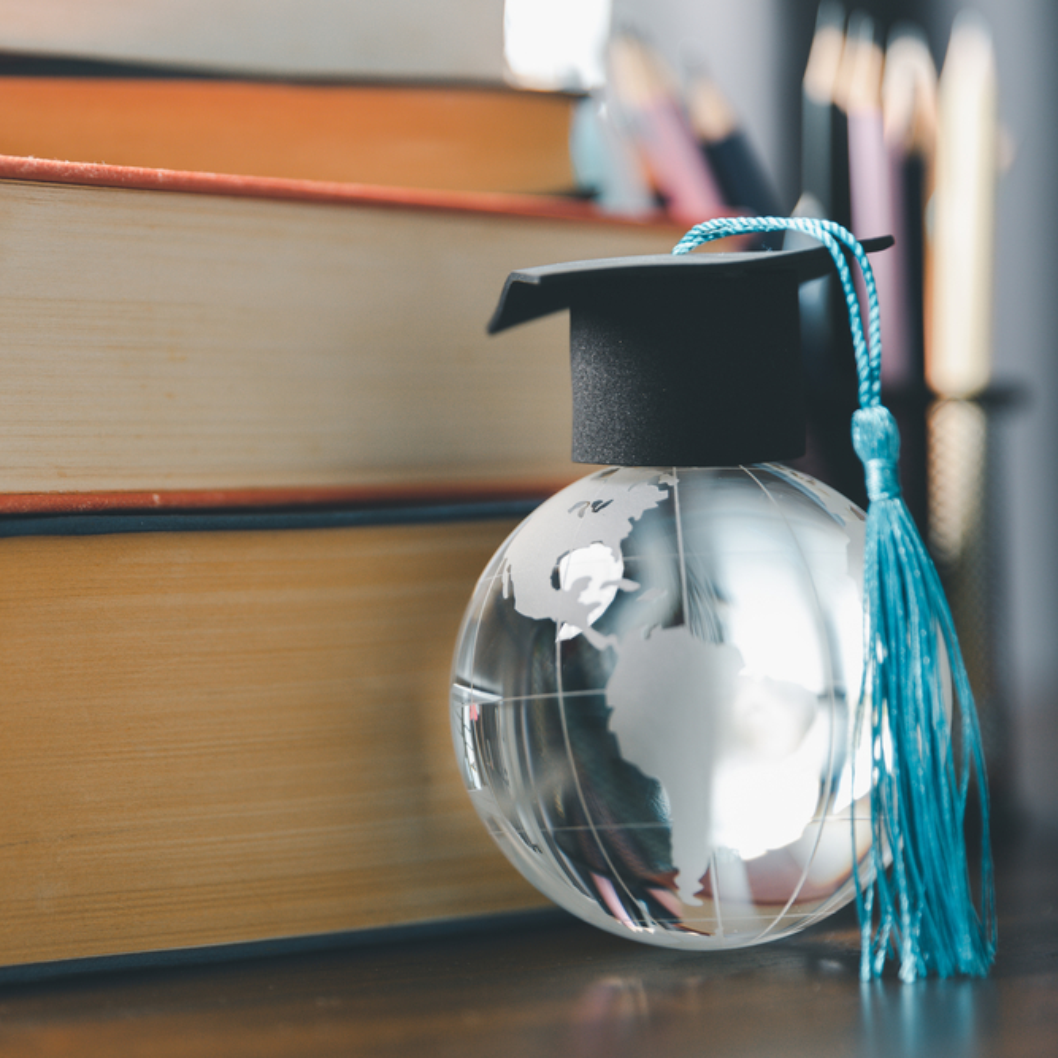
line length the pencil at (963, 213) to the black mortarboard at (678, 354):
137 millimetres
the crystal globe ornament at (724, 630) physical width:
75 millimetres
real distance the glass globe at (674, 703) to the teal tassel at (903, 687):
35 millimetres
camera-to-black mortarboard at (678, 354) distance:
358 millimetres
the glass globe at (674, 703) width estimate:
61 millimetres
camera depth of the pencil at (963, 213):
468 millimetres
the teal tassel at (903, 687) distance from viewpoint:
346 millimetres
